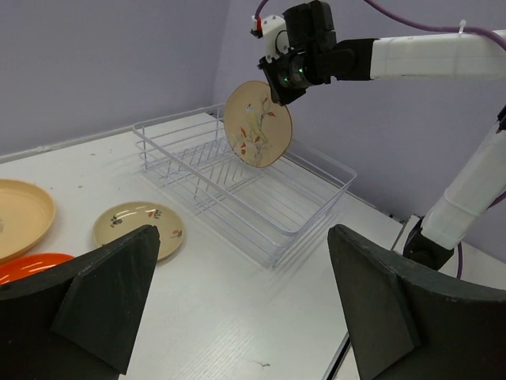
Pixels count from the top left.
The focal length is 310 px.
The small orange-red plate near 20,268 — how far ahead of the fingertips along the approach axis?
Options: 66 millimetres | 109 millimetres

109 millimetres

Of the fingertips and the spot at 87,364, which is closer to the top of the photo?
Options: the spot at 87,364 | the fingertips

the fingertips

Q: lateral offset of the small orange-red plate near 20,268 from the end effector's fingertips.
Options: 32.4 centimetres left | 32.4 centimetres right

32.4 centimetres left

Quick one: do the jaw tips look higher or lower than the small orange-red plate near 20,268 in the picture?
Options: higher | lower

higher

